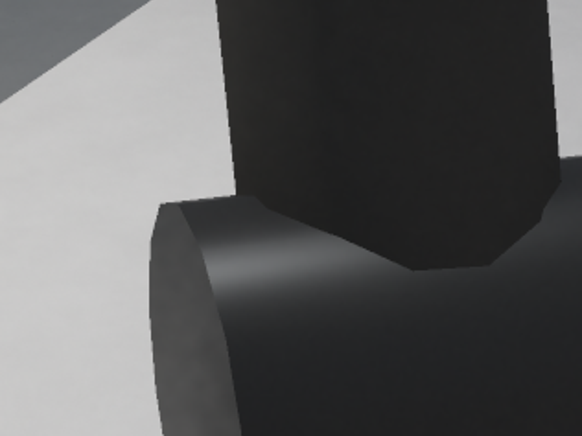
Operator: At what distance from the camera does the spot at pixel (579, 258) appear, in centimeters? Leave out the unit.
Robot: 35.4
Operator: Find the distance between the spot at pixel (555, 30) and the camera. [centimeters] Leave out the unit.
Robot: 113.2
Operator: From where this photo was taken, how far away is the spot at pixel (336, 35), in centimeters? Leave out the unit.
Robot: 34.5
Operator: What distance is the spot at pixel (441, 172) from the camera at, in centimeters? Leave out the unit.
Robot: 34.6
